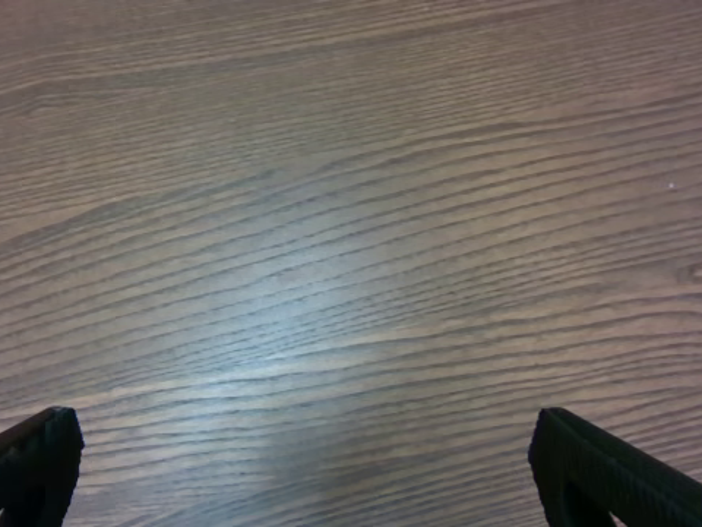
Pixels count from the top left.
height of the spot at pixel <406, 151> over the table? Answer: 0.0cm
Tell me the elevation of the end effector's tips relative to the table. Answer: 19.0cm
